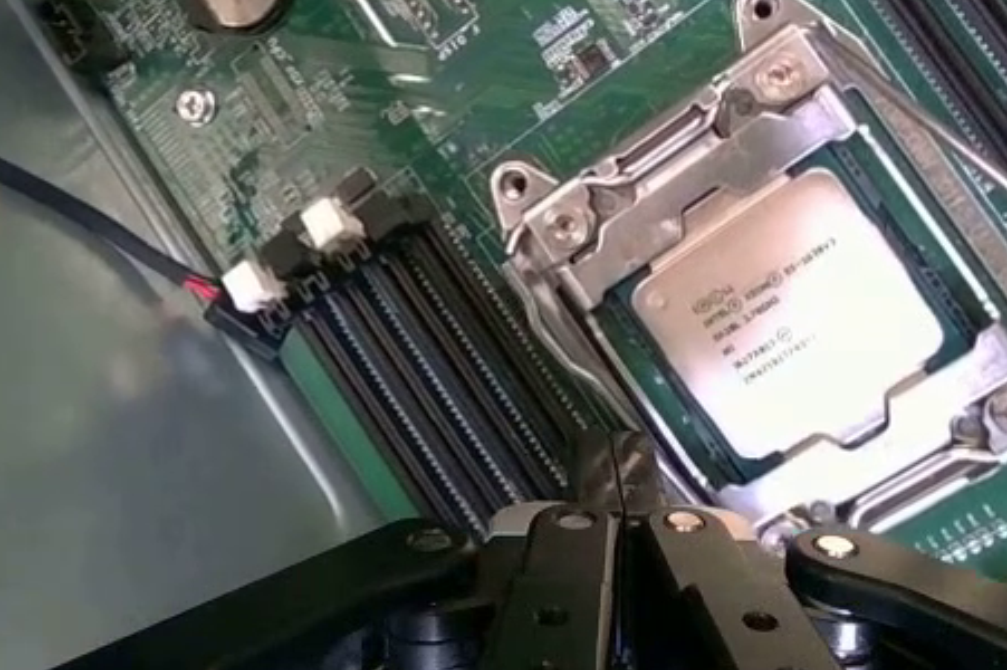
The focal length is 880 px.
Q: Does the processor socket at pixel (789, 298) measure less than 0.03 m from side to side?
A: no
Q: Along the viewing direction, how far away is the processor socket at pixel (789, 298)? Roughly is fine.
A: around 0.15 m
